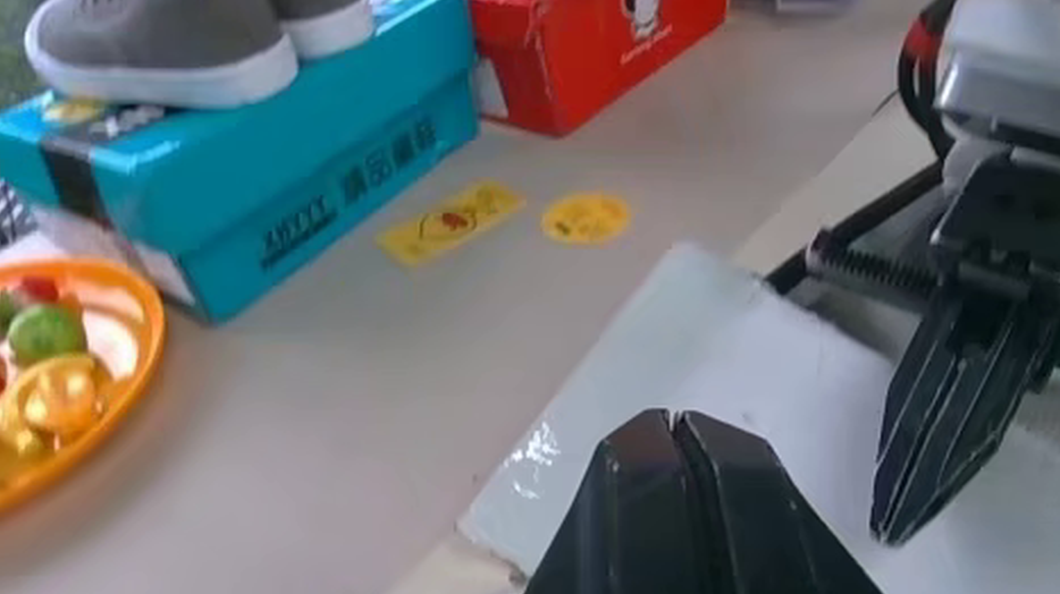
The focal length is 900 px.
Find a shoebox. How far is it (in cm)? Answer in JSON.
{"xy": [214, 200], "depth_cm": 41.8}
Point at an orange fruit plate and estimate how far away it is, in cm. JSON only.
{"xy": [123, 314], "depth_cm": 43.5}
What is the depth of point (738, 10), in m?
0.601
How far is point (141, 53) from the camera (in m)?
0.413
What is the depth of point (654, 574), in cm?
6.5
